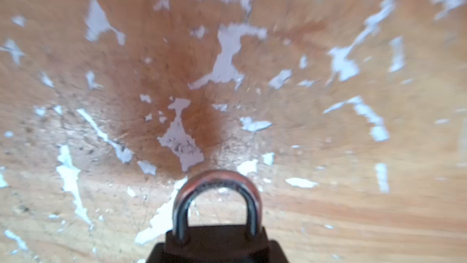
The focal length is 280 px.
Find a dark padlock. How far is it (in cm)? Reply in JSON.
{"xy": [214, 257], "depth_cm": 8.0}
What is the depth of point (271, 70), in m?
0.12
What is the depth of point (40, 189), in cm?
11.7
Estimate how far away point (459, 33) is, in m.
0.13
